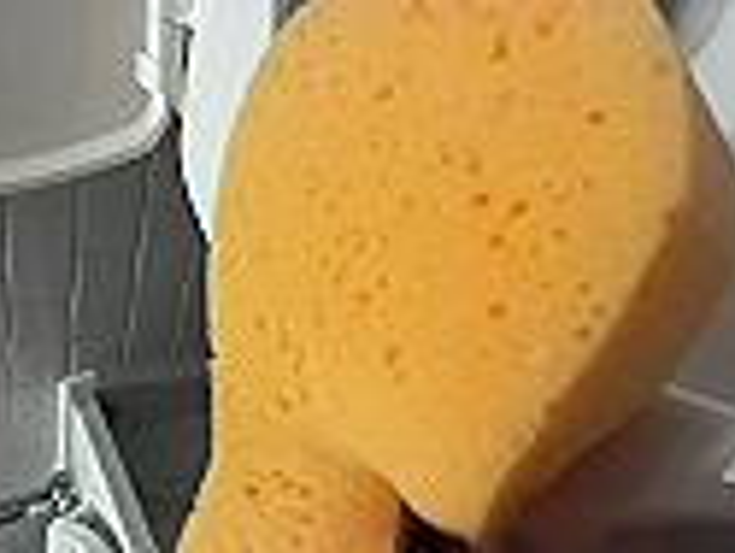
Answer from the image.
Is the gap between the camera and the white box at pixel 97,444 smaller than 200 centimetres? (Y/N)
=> Y
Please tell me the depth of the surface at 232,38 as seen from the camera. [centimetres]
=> 26.0 centimetres
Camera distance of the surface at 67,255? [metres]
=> 0.663 metres
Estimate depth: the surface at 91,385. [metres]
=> 0.790 metres
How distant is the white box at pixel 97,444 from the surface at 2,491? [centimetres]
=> 29.6 centimetres
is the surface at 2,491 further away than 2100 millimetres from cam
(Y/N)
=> N
